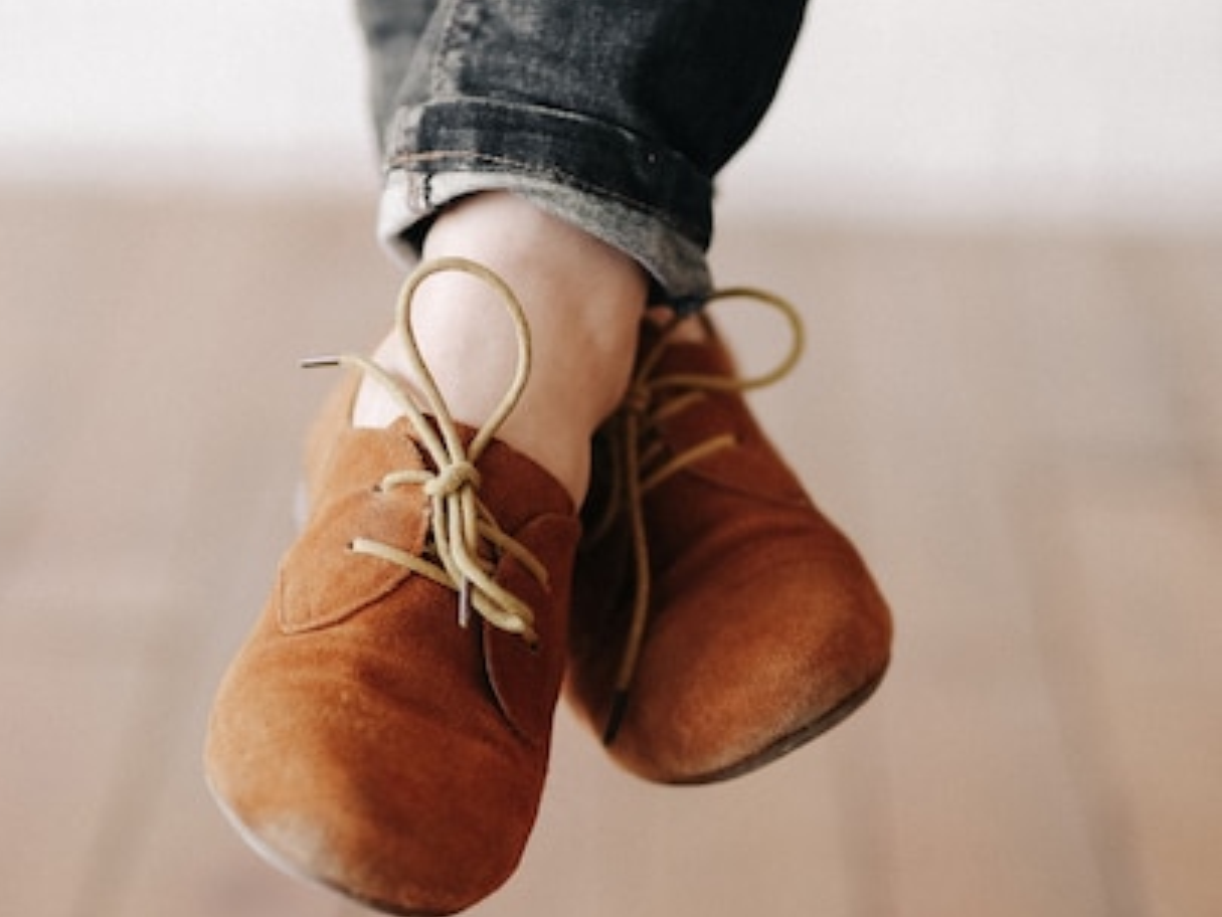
Question: Work out how far the rolled denim cuff is from the camera's viewpoint.
Answer: 119.0 centimetres

